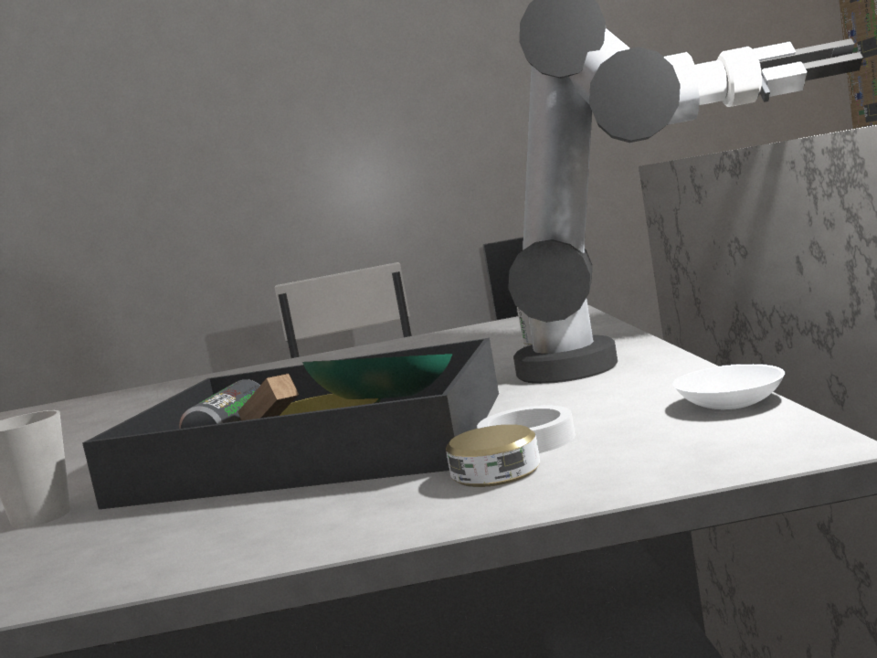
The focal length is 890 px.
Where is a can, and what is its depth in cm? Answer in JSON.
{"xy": [492, 455], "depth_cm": 78.8}
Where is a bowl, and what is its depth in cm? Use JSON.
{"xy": [729, 382], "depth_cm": 96.1}
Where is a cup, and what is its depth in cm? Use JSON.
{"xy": [33, 469], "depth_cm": 92.0}
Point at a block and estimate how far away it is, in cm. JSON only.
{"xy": [269, 398], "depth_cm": 94.7}
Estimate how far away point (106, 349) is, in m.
3.946
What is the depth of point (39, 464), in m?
0.924
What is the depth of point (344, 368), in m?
0.953
